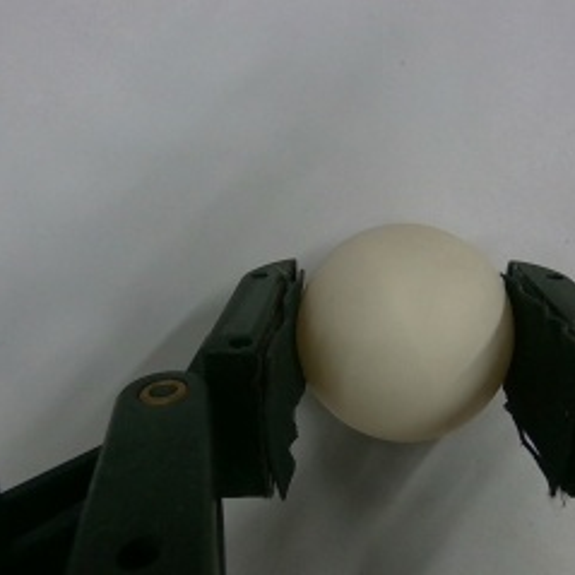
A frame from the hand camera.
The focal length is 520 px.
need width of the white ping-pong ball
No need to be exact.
33 mm

